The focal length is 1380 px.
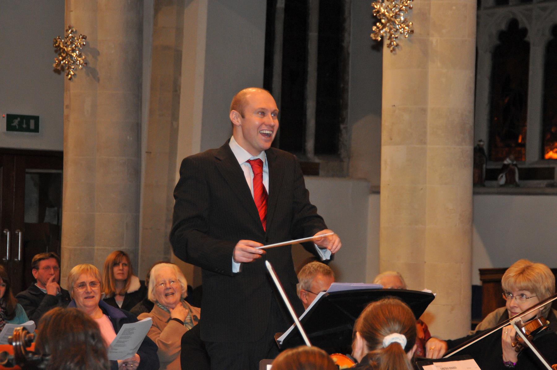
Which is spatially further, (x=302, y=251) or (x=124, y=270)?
(x=302, y=251)

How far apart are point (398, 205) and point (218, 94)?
202 inches

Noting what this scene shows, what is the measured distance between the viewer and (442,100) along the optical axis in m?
11.3

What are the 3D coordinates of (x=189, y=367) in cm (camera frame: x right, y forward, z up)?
(-43, 678, -89)

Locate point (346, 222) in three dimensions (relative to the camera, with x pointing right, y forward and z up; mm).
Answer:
(952, 19469, -530)

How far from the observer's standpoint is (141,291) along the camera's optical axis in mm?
12297

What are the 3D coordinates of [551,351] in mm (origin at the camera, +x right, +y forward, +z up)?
(1277, 6465, -781)

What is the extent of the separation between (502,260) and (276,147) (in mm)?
3823

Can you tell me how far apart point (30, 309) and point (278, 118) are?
10.4 metres

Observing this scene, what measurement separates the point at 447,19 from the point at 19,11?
8113 millimetres

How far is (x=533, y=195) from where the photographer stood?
60.3 feet

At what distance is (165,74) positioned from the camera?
55.8ft

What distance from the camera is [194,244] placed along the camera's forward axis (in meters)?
5.46

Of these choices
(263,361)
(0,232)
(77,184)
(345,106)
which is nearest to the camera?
(263,361)

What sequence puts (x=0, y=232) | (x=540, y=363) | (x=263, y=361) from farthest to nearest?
1. (x=0, y=232)
2. (x=540, y=363)
3. (x=263, y=361)

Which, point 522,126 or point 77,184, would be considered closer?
point 77,184

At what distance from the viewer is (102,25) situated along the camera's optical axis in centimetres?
1466

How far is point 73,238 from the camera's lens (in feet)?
47.9

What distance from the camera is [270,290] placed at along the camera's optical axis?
229 inches

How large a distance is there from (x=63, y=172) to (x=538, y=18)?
25.4ft

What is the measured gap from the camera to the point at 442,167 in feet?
37.1

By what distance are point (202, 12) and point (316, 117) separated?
16.9ft

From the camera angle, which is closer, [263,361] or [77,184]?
[263,361]
